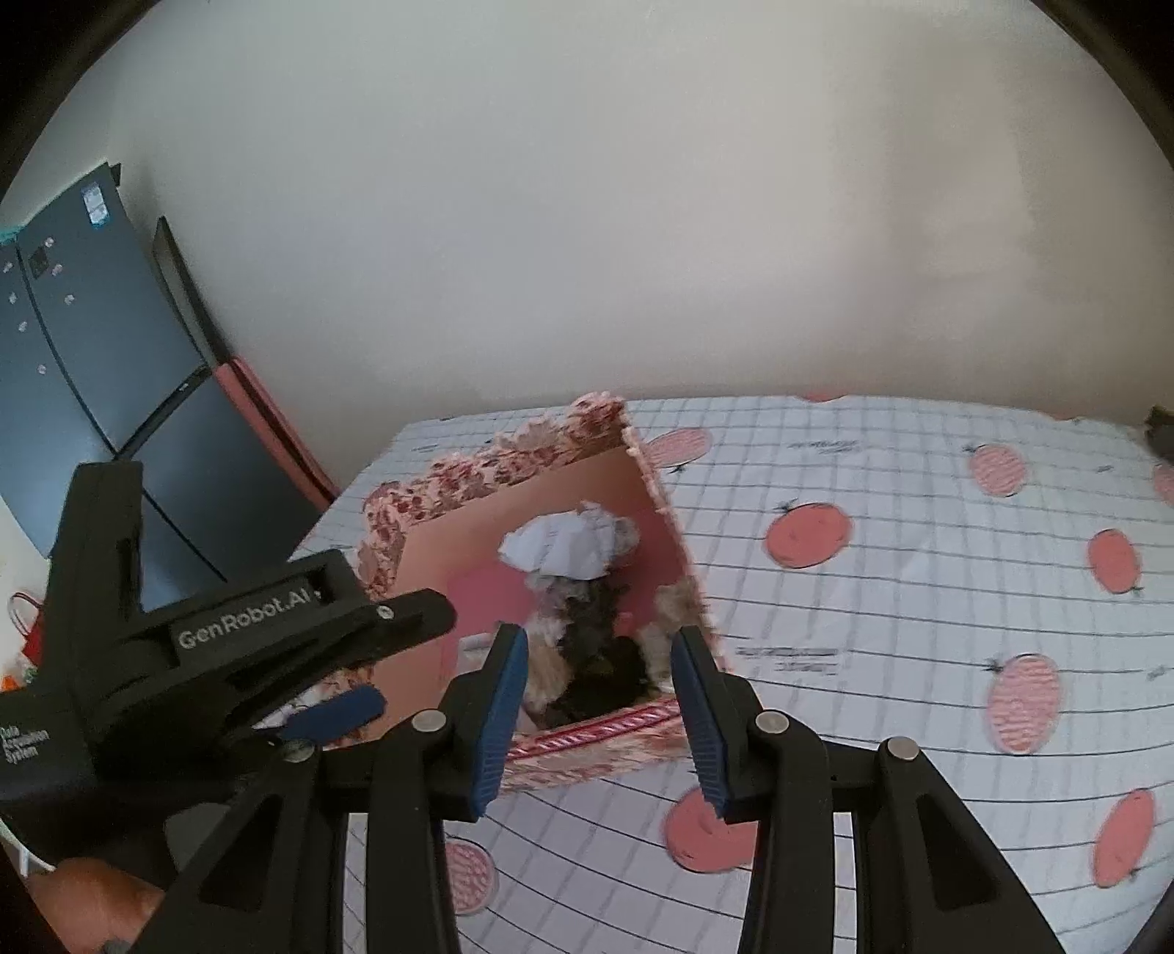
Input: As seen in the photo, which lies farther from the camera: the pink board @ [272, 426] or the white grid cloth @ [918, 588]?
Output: the pink board
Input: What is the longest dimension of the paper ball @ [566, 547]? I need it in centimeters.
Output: around 8 cm
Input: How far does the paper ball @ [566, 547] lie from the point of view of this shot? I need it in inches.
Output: around 11 in
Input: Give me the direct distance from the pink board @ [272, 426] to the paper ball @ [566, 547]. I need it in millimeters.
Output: around 1354 mm
